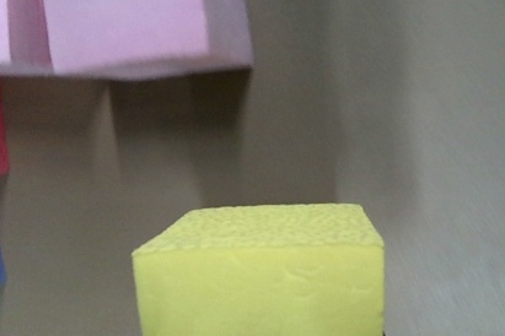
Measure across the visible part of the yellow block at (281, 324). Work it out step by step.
Physical span ≈ 5.5 cm
Endpoints: (141, 324), (382, 324)
Span in pixels = 382 - 141 = 241 px
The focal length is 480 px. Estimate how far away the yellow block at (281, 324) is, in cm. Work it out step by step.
Depth = focal length · physical span / span in pixels = 480 · 5.5 / 241 = 11.0 cm
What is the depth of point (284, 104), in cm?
22.0
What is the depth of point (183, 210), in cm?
23.0
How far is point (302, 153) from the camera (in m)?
0.220
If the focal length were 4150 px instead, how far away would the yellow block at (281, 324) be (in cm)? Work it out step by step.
Depth = focal length · physical span / span in pixels = 4150 · 5.5 / 241 = 94.7 cm
